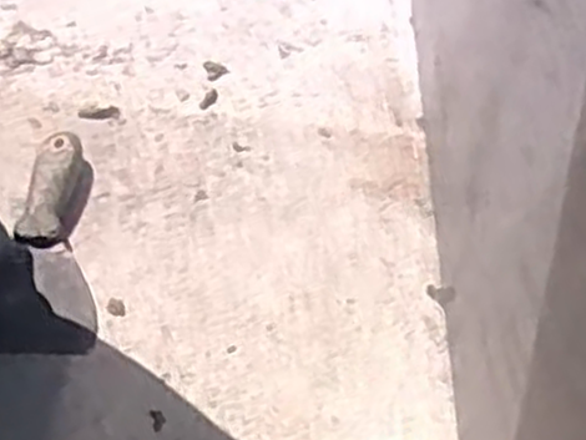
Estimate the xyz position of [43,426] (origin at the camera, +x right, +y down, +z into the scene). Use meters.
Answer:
(-0.153, 0.127, 0.591)

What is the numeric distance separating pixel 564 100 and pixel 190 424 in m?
0.303

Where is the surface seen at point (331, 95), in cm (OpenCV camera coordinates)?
(3.4, -11.0, 86.3)

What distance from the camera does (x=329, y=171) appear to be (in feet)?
2.568

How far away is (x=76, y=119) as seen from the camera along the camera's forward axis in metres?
0.810

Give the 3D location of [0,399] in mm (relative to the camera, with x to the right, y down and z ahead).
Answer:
(-183, 112, 604)

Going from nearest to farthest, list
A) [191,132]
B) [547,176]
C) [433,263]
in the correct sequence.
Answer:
1. [547,176]
2. [433,263]
3. [191,132]

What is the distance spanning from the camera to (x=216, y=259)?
2.307 feet

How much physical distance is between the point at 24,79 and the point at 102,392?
350 mm

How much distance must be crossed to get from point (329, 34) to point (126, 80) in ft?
0.681

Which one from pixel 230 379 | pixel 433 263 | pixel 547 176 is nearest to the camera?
pixel 547 176

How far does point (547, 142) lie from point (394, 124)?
38.7 cm

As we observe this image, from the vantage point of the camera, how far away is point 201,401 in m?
0.609

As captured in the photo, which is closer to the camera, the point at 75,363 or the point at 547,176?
the point at 547,176

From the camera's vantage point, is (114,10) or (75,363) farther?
(114,10)

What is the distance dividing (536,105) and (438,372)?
222 millimetres

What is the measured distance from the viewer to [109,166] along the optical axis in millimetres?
767

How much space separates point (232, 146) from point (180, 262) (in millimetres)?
140

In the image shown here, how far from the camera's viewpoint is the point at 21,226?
0.693 meters

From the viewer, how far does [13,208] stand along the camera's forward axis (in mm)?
724

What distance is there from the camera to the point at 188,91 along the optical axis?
85.5 centimetres

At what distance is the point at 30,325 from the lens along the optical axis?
2.109 ft

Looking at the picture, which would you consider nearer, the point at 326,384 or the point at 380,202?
the point at 326,384
